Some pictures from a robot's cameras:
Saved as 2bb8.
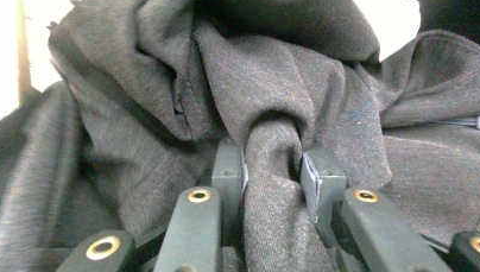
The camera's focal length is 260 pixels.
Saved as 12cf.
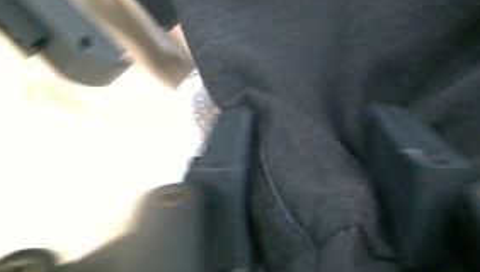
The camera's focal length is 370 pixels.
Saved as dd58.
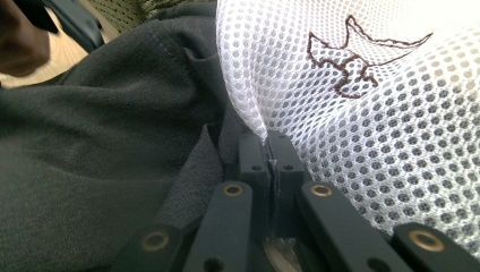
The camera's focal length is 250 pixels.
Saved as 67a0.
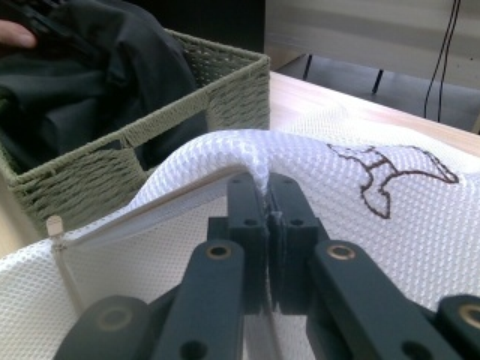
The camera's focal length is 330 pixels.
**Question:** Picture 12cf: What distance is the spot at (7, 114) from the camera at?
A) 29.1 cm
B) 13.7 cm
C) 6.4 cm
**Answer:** B

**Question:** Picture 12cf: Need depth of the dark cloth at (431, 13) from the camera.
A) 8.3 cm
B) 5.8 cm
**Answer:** A

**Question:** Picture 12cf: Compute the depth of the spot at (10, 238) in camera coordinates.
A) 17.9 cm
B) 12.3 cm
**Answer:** B

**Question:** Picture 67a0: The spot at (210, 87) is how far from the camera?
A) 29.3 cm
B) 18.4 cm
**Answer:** A

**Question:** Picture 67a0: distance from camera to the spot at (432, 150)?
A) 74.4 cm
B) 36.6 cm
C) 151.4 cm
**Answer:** B

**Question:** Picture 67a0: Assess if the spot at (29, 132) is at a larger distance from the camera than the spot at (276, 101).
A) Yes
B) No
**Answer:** B

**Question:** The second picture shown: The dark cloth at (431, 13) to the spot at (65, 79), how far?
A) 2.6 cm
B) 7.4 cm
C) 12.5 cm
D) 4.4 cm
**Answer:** C

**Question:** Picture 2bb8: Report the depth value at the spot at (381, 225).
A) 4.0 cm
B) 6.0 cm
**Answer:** B

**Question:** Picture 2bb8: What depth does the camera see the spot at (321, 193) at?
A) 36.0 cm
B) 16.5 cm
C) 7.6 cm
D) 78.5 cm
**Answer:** C

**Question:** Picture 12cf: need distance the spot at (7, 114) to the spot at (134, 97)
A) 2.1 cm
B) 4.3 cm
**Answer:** B

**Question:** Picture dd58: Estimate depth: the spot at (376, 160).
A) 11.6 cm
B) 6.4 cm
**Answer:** A

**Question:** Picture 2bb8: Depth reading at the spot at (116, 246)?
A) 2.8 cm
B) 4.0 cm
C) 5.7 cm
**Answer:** C

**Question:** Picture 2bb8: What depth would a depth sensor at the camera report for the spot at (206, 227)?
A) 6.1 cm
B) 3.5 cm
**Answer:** A

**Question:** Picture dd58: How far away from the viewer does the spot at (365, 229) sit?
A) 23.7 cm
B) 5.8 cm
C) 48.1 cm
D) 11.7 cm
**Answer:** B

